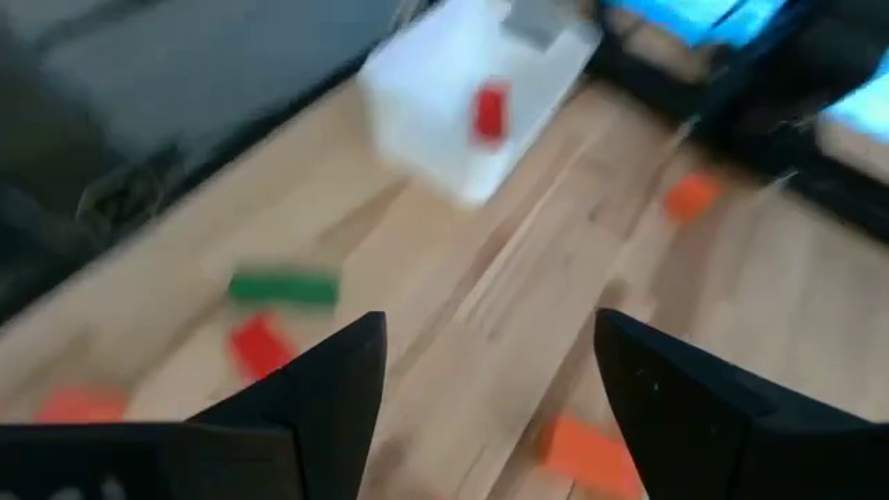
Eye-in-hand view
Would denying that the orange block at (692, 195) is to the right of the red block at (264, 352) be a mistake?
yes
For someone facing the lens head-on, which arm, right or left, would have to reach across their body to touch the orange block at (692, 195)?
right
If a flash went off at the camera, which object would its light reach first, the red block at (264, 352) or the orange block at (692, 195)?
the red block
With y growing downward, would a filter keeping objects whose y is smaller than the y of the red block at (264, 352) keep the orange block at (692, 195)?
yes
